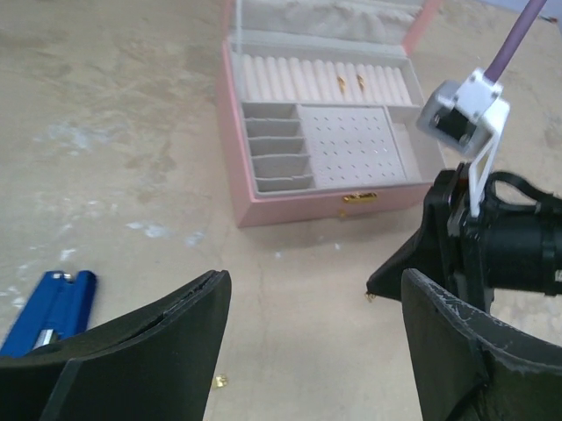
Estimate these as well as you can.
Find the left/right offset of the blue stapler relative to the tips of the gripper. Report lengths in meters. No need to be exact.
left: 0.21 m
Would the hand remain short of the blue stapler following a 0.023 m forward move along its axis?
yep
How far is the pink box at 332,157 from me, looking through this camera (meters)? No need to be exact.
0.38 m
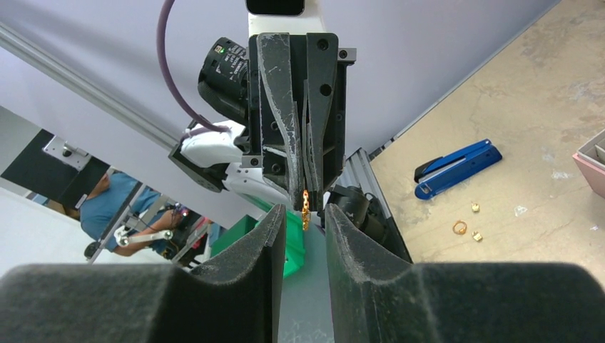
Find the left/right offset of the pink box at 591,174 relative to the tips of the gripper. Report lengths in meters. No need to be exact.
right: 0.32 m
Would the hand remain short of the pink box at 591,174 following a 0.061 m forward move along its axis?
yep
